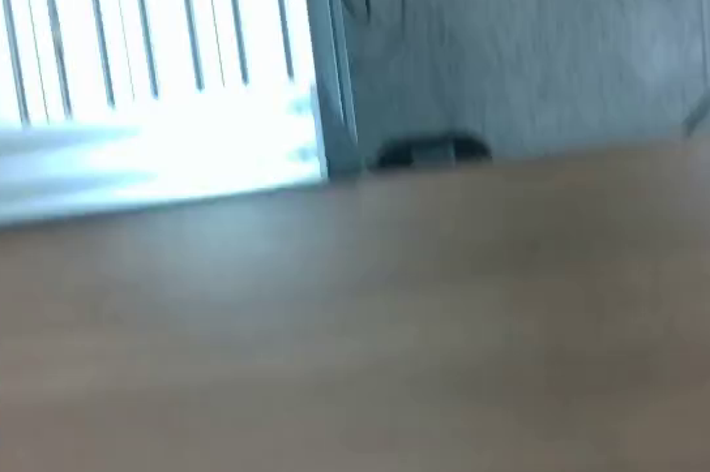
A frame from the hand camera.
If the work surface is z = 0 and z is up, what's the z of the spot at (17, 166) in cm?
6.3 centimeters
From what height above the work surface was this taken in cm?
56.8 centimeters
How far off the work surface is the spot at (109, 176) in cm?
6.2 centimeters
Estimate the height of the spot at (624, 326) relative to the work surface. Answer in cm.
0.0 centimeters
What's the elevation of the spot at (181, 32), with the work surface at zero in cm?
6.8 centimeters
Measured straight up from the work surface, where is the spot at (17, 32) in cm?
6.9 centimeters
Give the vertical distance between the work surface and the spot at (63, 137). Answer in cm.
6.9 centimeters
